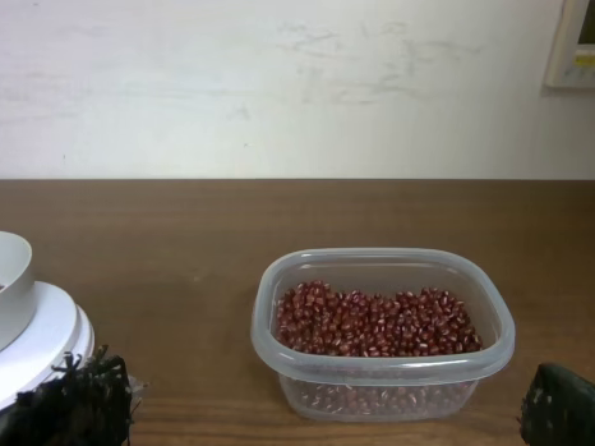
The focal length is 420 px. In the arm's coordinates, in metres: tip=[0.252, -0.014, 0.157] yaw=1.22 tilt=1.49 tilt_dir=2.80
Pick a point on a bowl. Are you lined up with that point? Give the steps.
Bowl: at (429, 382)
Spot straight below the gripper: below the image
Error right in the image ≈ 0.053 m
Error up in the image ≈ 0.091 m
Image right, in the arm's axes = (cos(yaw), sin(yaw)) = (cos(1.22), sin(1.22)) = (0.344, 0.939)
Image up, in the arm's axes = (-sin(yaw), cos(yaw)) = (-0.939, 0.344)
Move = error right × image right + error up × image up = 0.053 × (0.344, 0.939) + 0.091 × (-0.939, 0.344) = (-0.067, 0.081) m
Goal = tip + move = (0.252, -0.014) + (-0.067, 0.081) = (0.185, 0.067) m
Distance to move = √((-0.067)² + 0.081²) = 0.105 m
Lined up (within 0.02 m)? 0.105 ≥ 0.02, so no
